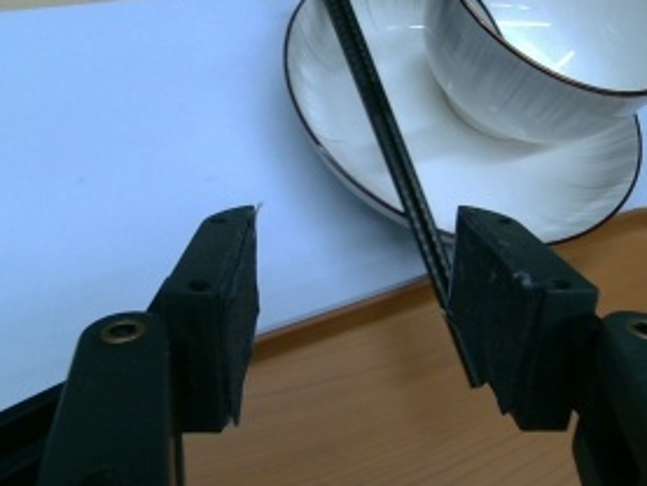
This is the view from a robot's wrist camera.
### Say the depth of point <545, 279>. Answer in a sentence.
The camera is 8.1 cm from point <545, 279>.

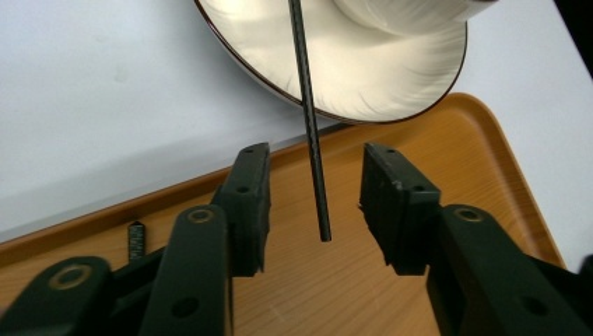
### Say the depth of point <316, 25>. Answer in a sentence.
The camera is 17.8 cm from point <316, 25>.

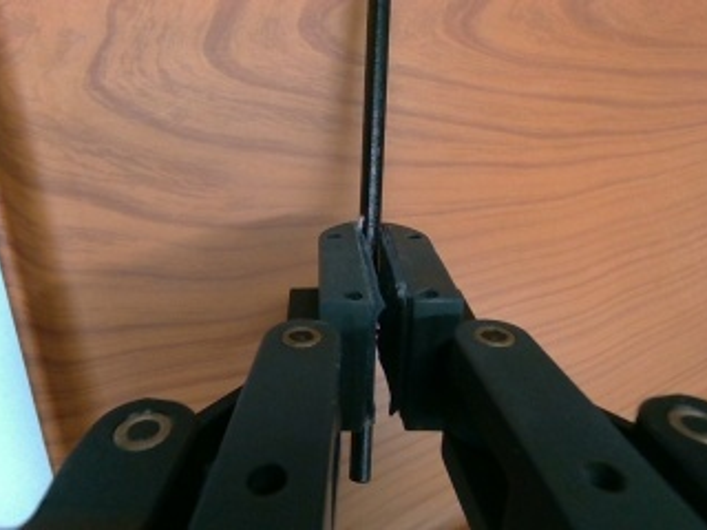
### Say the depth of point <451, 60>. Answer in a sentence.
The camera is 14.3 cm from point <451, 60>.

